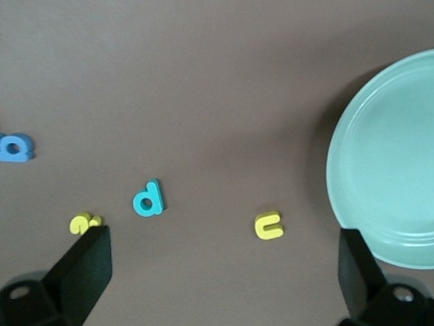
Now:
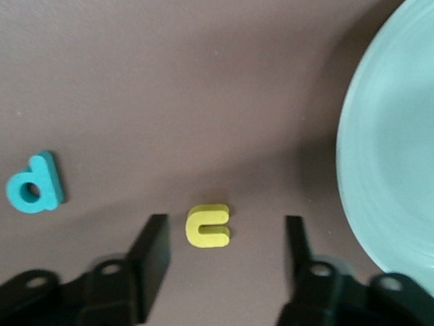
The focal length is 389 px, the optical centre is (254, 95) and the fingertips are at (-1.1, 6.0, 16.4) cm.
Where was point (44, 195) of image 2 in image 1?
[154, 205]
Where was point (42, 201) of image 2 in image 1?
[153, 209]
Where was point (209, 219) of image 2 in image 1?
[268, 221]
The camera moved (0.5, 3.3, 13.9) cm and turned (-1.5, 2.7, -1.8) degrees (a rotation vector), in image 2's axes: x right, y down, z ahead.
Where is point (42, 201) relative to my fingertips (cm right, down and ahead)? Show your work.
In image 1: (153, 209)
Lens distortion: small
Corrected for the turn = (153, 209) rotated by (1.5, -2.7, 1.8) degrees = (131, 196)
Shift in x = 131 - 42 = 89 px
Pixels from centre = 131 - 254 = -123 px
Depth = (focal length * move right - pixels from centre * move ahead) / shift = (389 * 0.5 - (-123) * 13.9) / 89 = (194.5 - (-1709.7)) / 89 = 1904.2 / 89 = 21.4 cm
Right of the camera = (x - centre x) * depth / focal length = (42 - 254) * 21.4 / 389 = -11.7 cm
Down from the camera = (y - centre y) * depth / focal length = (201 - 95) * 21.4 / 389 = 5.8 cm
Offset = (right, down, depth) - fingertips = (-11.7, 5.8, 21.4) - (-1.1, 6.0, 16.4) = (-10.6, -0.2, 5.0) cm
Would the fingertips close on that exact spot? no
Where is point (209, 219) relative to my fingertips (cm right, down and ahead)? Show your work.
In image 1: (268, 221)
Lens distortion: too large to triangulate
Estimated depth: about 21.4 cm
Right of the camera = (x - centre x) * depth / focal length = (209 - 254) * 21.4 / 389 = -2.5 cm
Down from the camera = (y - centre y) * depth / focal length = (219 - 95) * 21.4 / 389 = 6.8 cm
Offset = (right, down, depth) - fingertips = (-2.5, 6.8, 21.4) - (-1.1, 6.0, 16.4) = (-1.4, 0.8, 5.0) cm
Would the fingertips close on that exact spot? no
